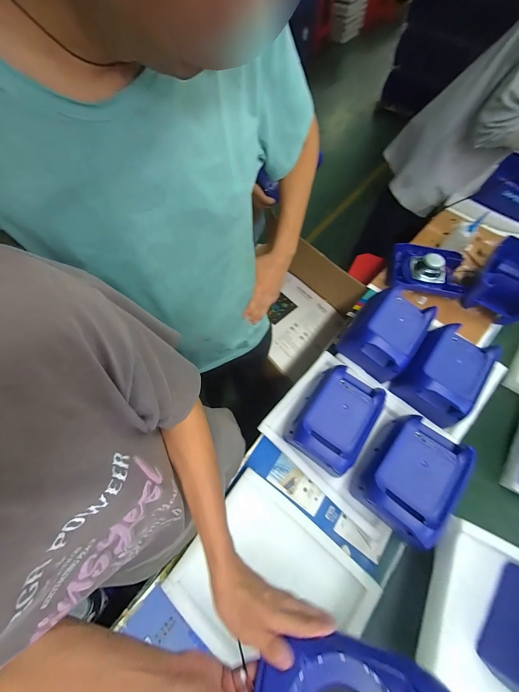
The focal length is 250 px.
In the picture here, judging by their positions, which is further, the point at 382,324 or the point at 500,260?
the point at 500,260

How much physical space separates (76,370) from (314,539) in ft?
1.995

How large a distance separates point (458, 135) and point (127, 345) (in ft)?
4.025

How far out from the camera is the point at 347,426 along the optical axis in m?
0.562

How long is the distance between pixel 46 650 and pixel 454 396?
2.588ft

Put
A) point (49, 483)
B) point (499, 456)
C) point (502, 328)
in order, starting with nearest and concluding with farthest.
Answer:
1. point (49, 483)
2. point (499, 456)
3. point (502, 328)

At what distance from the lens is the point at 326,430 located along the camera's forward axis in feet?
1.811

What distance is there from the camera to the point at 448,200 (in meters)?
0.981

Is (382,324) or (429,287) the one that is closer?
(382,324)

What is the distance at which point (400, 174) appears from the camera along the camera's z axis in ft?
3.288

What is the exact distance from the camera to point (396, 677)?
29.0 cm

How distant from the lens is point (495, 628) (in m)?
0.416

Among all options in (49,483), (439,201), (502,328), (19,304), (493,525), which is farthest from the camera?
(439,201)

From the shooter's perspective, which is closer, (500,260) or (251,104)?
(251,104)

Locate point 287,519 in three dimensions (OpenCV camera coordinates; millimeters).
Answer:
(64, 391, 569)

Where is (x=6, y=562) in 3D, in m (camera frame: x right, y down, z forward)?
(-0.163, 0.140, 0.163)

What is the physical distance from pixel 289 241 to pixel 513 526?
804mm

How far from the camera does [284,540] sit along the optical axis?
0.560 metres

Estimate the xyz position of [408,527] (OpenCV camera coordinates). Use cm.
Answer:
(26.9, 32.9, 45.6)

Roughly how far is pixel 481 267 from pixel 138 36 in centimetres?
106.5

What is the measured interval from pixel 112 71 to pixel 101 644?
61.0 cm

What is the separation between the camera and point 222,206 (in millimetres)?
360

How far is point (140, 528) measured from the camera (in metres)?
0.313
